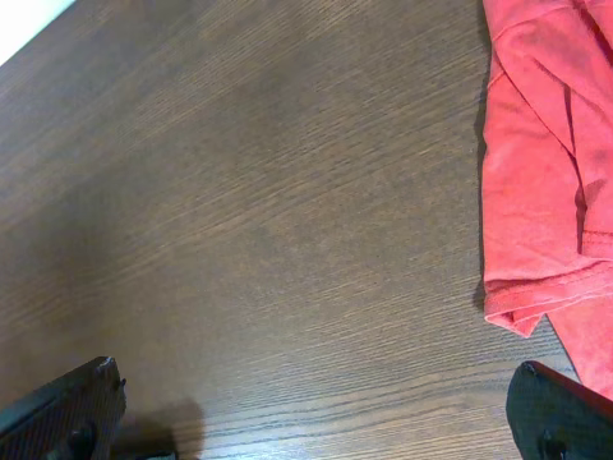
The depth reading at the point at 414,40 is 268 mm.
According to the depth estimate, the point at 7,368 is 460 mm from the camera.
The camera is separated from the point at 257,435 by 339 mm.
